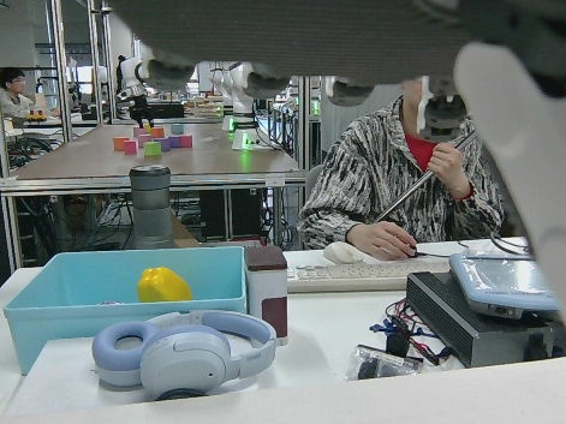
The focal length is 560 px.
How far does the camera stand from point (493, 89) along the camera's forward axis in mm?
80

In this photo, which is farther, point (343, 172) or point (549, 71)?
point (343, 172)

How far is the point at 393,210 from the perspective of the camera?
5.022ft

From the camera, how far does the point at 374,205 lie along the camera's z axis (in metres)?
1.541

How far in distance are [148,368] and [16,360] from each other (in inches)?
13.93

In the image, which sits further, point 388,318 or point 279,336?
point 388,318

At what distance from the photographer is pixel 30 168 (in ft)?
7.793

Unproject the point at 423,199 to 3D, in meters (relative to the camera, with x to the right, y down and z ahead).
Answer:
(0.397, -0.034, 1.560)

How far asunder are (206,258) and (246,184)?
4.514 ft

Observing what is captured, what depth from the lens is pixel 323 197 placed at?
5.050ft

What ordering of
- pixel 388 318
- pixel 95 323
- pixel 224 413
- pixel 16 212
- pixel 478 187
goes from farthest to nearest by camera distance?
pixel 16 212 → pixel 478 187 → pixel 388 318 → pixel 95 323 → pixel 224 413

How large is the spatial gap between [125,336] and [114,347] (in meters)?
0.033

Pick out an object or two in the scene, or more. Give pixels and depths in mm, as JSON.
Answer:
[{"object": "seated person", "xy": [399, 184], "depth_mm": 1539}]

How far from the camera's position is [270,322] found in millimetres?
824

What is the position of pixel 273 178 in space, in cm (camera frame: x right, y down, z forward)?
(-4.0, -14.1, 232.9)

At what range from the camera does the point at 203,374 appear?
1.869 ft

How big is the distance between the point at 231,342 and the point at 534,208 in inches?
24.54

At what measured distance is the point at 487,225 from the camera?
149.6 cm
